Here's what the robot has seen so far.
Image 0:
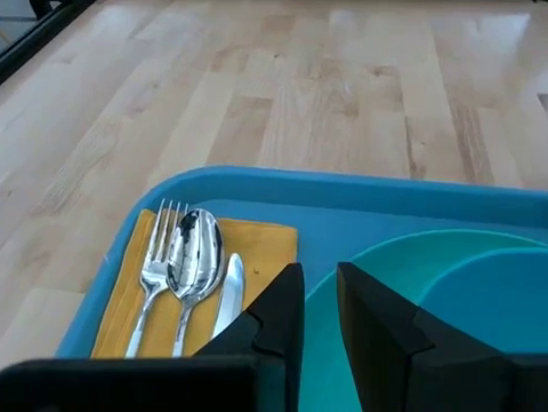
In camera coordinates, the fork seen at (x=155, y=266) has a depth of 26 centimetres.
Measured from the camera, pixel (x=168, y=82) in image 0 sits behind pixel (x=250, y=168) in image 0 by 14 centimetres.
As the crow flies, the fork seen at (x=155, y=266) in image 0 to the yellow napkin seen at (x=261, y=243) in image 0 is 8 centimetres.
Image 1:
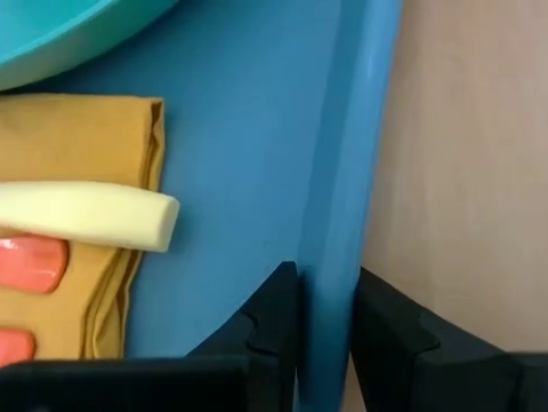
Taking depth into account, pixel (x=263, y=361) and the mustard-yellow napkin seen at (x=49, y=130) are 11 centimetres apart.
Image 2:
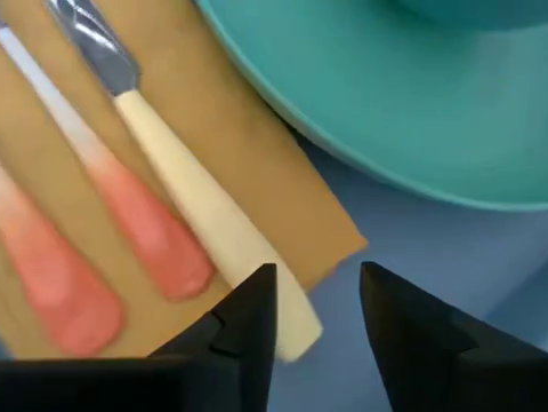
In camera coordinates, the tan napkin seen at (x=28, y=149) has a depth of 12 centimetres.
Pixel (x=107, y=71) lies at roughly 13 centimetres from the camera.
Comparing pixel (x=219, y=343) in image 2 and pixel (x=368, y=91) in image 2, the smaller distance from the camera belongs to pixel (x=219, y=343) in image 2.
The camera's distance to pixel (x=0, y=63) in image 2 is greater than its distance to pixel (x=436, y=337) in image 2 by 6 centimetres.
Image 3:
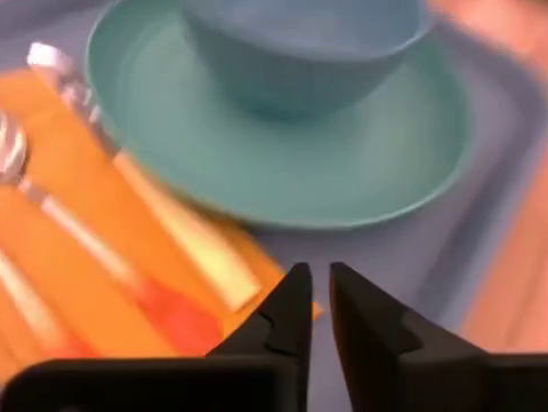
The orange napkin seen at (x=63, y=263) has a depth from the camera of 18 centimetres.
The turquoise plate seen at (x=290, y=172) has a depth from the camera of 23 centimetres.
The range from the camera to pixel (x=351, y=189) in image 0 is 30 centimetres.
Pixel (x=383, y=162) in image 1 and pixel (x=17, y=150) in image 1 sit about 12 centimetres from each other.
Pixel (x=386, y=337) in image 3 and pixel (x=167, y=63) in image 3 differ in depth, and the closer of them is pixel (x=386, y=337) in image 3.
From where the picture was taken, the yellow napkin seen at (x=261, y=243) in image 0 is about 27 centimetres away.
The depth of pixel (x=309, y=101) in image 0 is 41 centimetres.
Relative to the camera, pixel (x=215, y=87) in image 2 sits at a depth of 15 centimetres.
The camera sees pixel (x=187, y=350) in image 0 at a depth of 23 centimetres.
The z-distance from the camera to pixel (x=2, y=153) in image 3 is 19 centimetres.
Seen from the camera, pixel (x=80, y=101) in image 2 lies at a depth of 13 centimetres.
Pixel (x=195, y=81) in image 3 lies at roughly 26 centimetres from the camera.
